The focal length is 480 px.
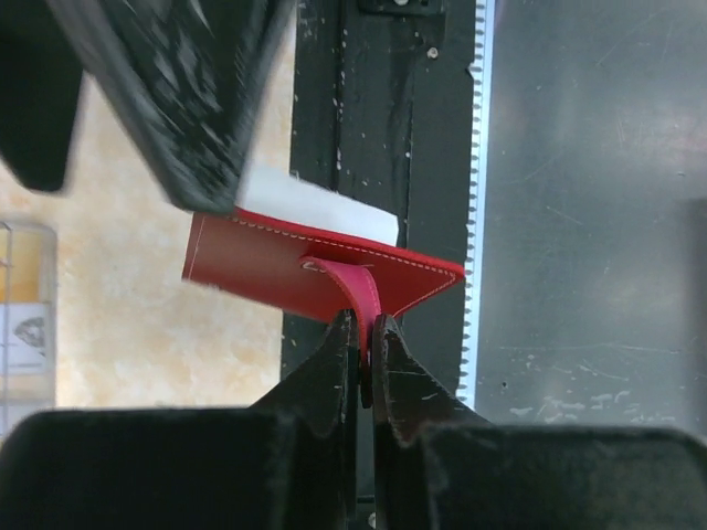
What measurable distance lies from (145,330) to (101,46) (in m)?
0.353

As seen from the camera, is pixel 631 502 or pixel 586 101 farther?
pixel 586 101

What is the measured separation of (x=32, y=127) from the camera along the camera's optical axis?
14.7 centimetres

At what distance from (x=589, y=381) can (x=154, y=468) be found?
0.458 m

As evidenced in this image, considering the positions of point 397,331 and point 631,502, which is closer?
point 631,502

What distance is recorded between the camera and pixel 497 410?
1.355ft

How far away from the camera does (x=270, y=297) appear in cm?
21.0

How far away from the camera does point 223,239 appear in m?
0.178

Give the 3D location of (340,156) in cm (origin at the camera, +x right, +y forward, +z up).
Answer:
(-1.1, 39.8, 9.1)

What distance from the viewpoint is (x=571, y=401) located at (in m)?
0.420

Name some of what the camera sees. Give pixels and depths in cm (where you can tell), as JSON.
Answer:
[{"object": "red card holder", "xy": [275, 265], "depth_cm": 18.7}, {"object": "clear tray", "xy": [38, 229]}, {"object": "white card", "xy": [313, 204]}]

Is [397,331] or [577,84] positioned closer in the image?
[397,331]

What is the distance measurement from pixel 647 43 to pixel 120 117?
1.598ft

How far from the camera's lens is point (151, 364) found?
389 millimetres

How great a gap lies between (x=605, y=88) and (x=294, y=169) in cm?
28.5

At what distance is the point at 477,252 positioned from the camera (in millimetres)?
408

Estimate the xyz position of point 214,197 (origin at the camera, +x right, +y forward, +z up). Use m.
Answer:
(-0.026, 0.090, 0.013)

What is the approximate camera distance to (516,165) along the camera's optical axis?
0.410 m
